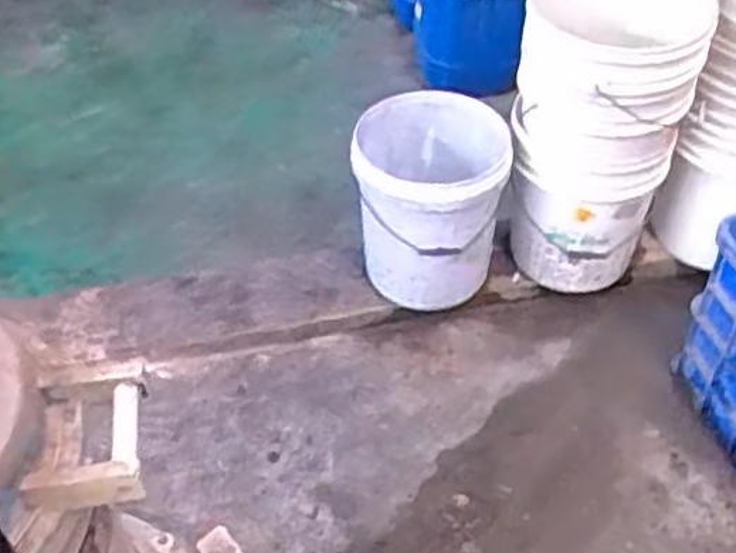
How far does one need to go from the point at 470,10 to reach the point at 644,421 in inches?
53.26

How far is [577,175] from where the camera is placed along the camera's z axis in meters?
1.607

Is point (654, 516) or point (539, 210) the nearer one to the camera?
point (654, 516)

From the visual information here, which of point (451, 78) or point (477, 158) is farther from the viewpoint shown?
point (451, 78)

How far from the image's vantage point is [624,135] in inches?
60.62

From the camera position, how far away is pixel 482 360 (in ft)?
5.891

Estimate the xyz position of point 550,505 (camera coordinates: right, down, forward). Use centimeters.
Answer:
(33.0, 41.4, 153.1)

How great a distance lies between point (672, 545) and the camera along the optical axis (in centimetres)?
147.0

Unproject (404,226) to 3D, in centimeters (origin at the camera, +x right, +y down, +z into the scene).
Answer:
(7.0, -9.5, 162.9)

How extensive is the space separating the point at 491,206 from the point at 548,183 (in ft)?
0.438

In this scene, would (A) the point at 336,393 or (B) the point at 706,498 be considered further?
(A) the point at 336,393

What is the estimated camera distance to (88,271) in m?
2.113

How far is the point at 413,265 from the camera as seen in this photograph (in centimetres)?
171.1

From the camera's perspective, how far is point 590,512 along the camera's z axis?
1.525 meters

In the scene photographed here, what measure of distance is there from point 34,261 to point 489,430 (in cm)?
127.6

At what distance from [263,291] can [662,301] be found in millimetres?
878

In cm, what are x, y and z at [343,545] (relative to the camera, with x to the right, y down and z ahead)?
(-4.1, 46.2, 147.0)

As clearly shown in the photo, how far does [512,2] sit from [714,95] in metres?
0.931

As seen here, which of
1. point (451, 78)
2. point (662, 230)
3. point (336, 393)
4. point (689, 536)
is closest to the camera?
point (689, 536)

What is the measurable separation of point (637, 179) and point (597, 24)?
334mm

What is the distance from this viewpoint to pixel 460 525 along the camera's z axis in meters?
1.499

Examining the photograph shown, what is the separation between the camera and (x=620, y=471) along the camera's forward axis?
1590 millimetres

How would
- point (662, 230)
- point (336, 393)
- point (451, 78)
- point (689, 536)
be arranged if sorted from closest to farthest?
point (689, 536)
point (336, 393)
point (662, 230)
point (451, 78)
